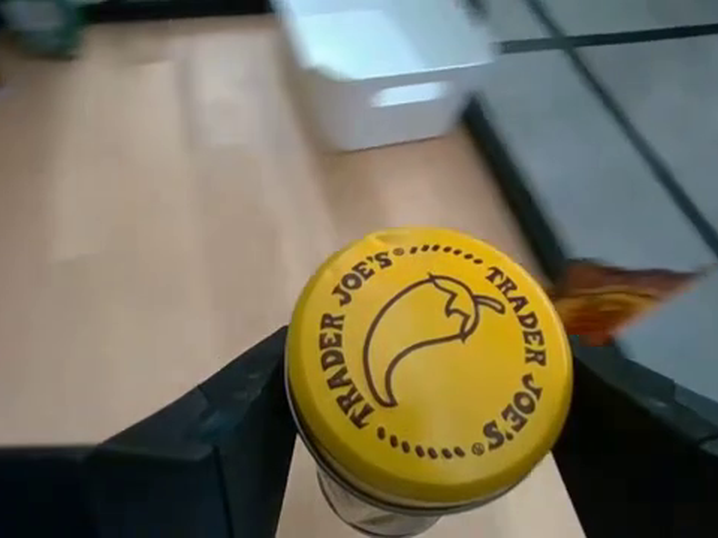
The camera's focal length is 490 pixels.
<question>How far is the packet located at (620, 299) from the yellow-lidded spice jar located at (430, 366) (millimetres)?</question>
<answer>225</answer>
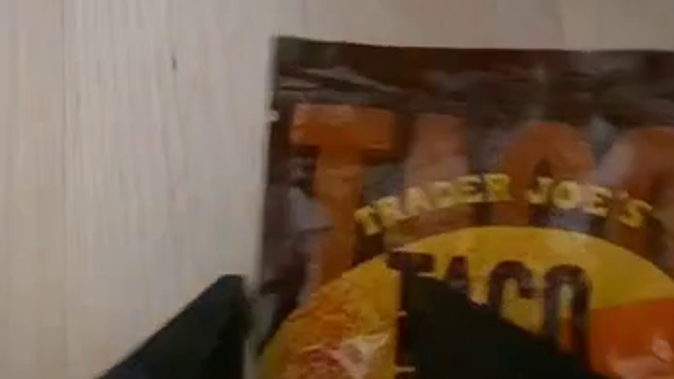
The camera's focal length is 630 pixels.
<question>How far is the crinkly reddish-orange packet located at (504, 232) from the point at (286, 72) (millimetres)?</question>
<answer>42</answer>
